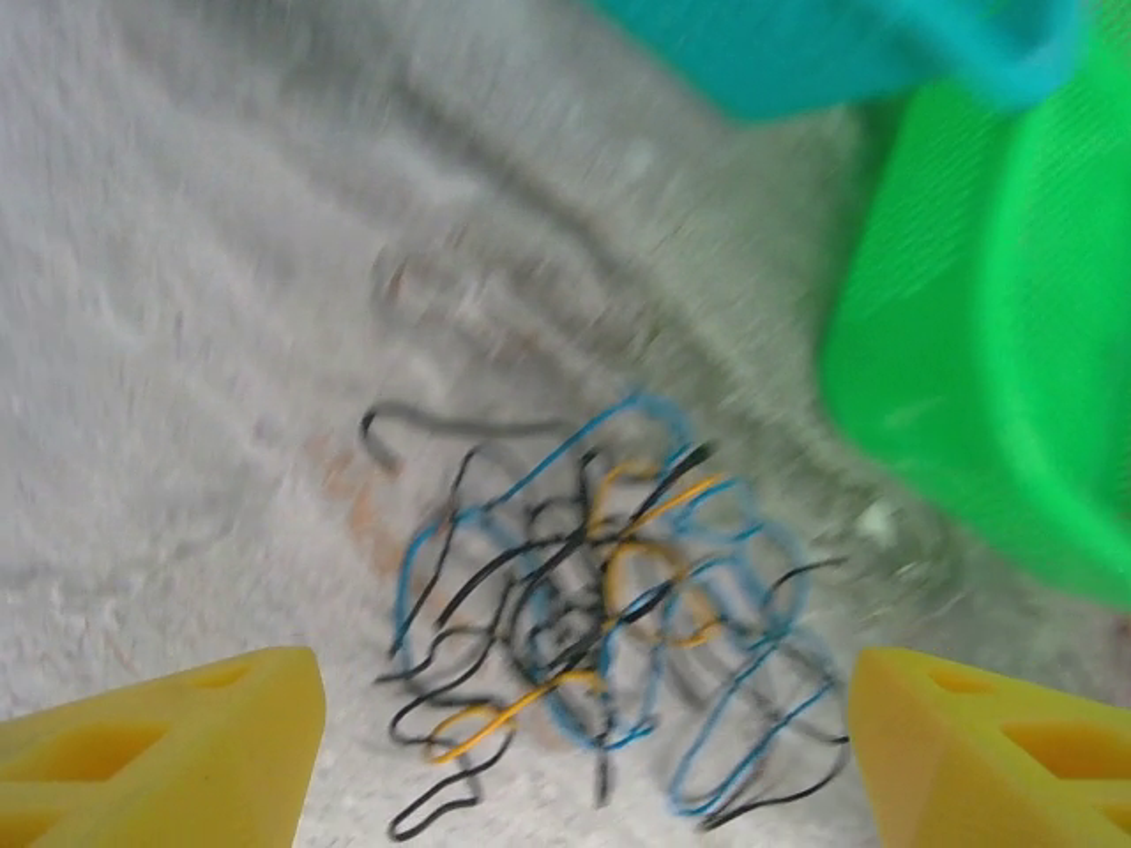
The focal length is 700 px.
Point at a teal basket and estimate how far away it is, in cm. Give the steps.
Pixel: (764, 57)
Opposite edges: (667, 60), (1075, 60)
Apparent size = 1075 - 667 = 408 px
True size ≈ 12.6 cm
Depth = focal length × true size / apparent size = 700 × 12.6 / 408 = 21.6 cm
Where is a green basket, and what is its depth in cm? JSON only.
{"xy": [976, 361], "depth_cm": 18.7}
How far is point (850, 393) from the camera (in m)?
0.261
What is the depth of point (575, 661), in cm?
22.4
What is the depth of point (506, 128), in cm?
23.1
